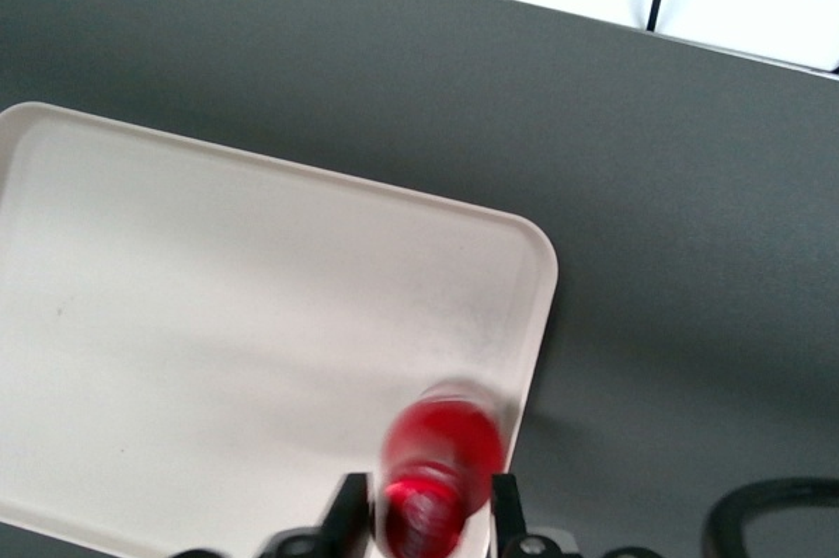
Sideways and up-down adjustment to point the claw at the coke bottle at (442, 471) in centimetres? Round it.
Answer:
Slide 1 centimeter to the right and 1 centimeter up.
If I'm looking through this camera, how far away is the coke bottle at (442, 471) in centimetres? Round it.
Answer:
I'd say 15 centimeters.
